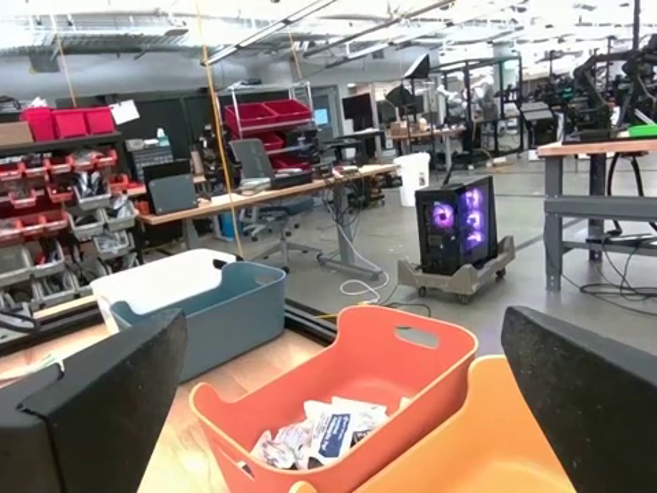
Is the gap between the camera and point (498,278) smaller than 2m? Nope.
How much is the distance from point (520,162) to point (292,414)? About 5.13m.
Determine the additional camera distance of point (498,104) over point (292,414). About 4.47m.
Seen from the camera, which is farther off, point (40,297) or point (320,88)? Point (320,88).
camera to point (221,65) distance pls About 4.71m.
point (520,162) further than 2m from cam Yep.
